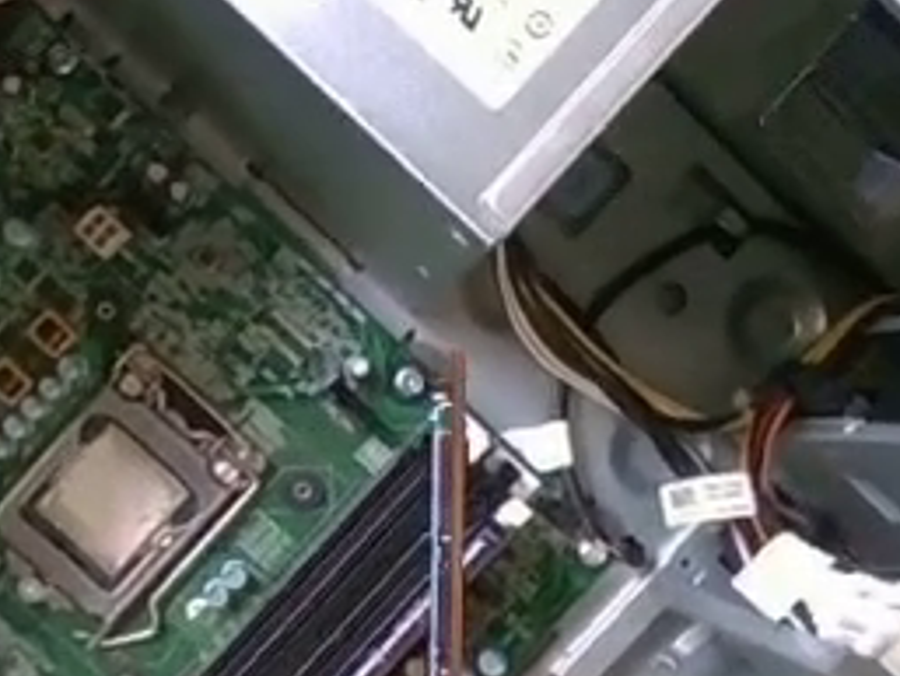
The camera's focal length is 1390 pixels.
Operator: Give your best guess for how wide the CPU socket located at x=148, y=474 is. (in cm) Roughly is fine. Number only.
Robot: 7
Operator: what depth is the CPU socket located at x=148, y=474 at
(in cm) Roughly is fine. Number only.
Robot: 39
